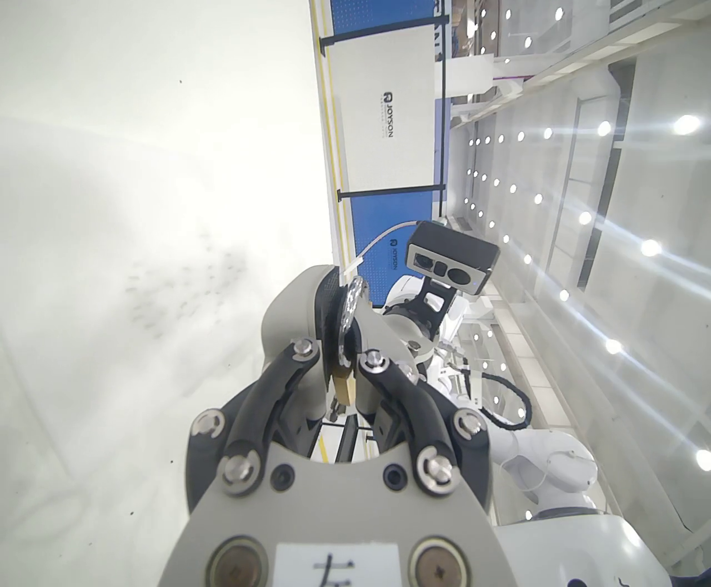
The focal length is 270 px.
sensor-to-spot at [301, 130] distance: 18 inches.
the spot at [180, 437] depth beyond the shackle at [350, 300]: 5 inches.
the spot at [323, 11] camera depth: 81 inches.
the spot at [323, 11] to the spot at [95, 139] straight line: 116 inches.
nearer the camera, the spot at [345, 340] or the spot at [205, 149]: The spot at [345, 340].
